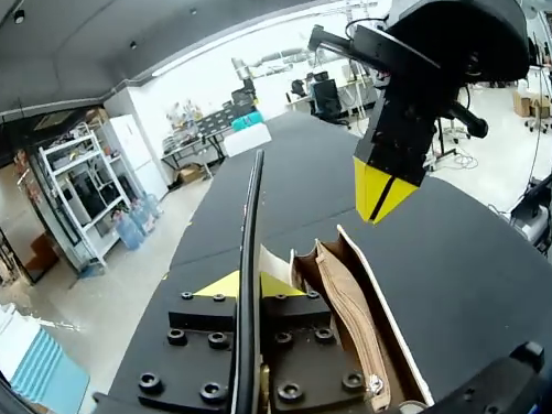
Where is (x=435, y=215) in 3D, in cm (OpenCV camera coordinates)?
(30.4, 2.1, 36.7)

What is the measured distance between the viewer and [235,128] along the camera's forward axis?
7.376 ft

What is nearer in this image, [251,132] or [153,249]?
[251,132]

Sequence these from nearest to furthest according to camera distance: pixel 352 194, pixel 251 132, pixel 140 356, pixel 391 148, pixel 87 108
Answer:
pixel 391 148, pixel 140 356, pixel 352 194, pixel 251 132, pixel 87 108

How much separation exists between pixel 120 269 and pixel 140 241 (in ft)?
1.933

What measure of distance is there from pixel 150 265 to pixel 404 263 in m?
2.626

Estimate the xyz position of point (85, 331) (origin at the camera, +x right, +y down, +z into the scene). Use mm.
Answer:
(-1769, 1279, 1437)

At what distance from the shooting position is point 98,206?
2919 millimetres

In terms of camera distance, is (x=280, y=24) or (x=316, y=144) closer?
(x=316, y=144)

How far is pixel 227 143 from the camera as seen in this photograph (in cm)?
161.7

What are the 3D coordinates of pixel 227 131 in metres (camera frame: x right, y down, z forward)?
(-1.156, -1.828, 5.362)

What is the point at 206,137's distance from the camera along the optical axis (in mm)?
5211

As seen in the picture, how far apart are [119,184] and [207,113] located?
9.735 feet

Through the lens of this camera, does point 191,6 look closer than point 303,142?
No

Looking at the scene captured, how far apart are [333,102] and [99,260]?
5.098 metres

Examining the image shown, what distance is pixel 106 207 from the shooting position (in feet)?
10.009

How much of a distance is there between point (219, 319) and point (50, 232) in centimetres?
390.4

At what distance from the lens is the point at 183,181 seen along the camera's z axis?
5.492 m

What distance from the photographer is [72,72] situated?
9.303 ft

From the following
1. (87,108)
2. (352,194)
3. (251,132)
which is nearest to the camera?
(352,194)

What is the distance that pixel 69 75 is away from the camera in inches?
112.07

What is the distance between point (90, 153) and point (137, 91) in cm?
274.2

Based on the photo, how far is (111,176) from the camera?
133.29 inches
